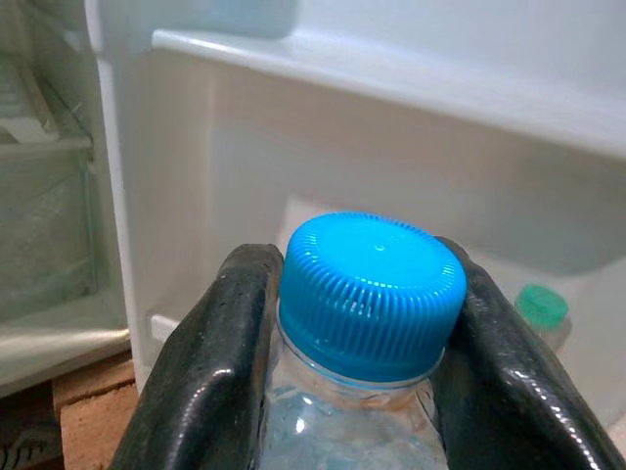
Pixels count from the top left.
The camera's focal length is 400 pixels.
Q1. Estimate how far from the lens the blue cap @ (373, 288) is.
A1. about 61mm

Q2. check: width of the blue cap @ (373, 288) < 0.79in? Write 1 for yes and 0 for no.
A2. 0

